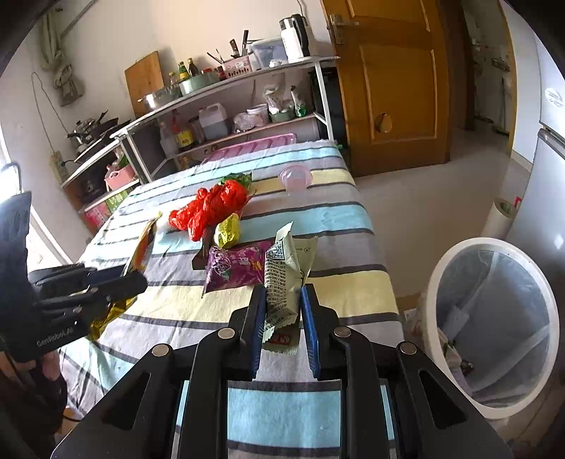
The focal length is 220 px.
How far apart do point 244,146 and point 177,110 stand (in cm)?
51.4

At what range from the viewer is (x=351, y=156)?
1.144 metres

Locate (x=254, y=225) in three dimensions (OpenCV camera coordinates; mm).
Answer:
(-34, -16, 272)

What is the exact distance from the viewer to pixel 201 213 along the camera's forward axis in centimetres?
26.5

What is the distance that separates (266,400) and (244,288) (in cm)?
10.9

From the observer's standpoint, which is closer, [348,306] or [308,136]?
[348,306]

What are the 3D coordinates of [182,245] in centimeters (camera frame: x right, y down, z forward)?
(-13.7, 1.1, 28.1)

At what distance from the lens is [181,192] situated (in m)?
0.416

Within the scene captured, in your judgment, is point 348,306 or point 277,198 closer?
point 348,306

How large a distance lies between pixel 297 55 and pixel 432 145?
3.320 ft

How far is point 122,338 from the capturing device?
0.182m

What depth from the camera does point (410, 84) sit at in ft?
2.720

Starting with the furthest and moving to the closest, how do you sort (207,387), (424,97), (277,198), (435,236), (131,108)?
(131,108) → (424,97) → (435,236) → (277,198) → (207,387)

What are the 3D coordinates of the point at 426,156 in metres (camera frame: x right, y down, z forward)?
(0.957, -0.532, 1.126)

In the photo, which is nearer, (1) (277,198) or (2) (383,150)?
(1) (277,198)

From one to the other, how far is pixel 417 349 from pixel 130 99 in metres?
1.739

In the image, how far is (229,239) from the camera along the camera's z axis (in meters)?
0.227

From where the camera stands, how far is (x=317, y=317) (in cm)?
8.7

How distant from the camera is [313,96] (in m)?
1.105

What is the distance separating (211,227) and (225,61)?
111.5 cm

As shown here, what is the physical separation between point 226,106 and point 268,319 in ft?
4.605

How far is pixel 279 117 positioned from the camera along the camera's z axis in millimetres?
1114

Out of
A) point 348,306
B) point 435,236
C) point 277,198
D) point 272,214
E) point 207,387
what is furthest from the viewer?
point 435,236
